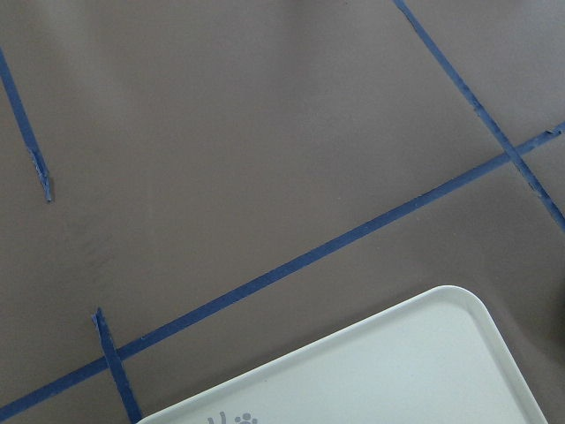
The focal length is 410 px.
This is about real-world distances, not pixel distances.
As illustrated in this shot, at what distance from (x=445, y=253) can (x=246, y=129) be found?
212 millimetres

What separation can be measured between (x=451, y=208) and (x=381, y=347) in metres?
0.141

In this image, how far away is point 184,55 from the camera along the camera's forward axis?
0.407 meters

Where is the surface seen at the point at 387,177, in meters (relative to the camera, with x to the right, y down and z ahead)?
(0.097, -0.034, 0.380)

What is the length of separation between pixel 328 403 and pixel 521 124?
1.049 ft

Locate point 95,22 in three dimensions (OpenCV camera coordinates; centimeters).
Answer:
(-18.9, -19.3, 41.3)

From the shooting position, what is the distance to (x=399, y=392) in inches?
12.76

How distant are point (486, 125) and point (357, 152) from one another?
13.3 centimetres

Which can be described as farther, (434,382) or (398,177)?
(398,177)

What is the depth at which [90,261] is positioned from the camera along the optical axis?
13.51 inches

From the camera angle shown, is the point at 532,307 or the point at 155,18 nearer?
the point at 532,307

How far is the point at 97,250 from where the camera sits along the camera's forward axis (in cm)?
34.6

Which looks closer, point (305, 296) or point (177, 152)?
point (305, 296)

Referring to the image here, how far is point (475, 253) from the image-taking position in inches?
14.28

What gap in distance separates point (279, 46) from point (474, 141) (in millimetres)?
214

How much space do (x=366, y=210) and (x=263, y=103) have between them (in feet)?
0.466

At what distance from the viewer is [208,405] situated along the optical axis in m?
0.314

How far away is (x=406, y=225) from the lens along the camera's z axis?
14.44 inches

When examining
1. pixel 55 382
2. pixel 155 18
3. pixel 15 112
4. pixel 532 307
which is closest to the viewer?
pixel 55 382

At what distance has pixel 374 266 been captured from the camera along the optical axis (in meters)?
0.354

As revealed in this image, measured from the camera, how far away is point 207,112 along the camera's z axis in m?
0.389

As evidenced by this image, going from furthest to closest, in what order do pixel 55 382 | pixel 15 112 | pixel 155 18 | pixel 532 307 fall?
pixel 155 18, pixel 15 112, pixel 532 307, pixel 55 382

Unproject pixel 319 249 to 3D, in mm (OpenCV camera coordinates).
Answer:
(31, 30, 356)
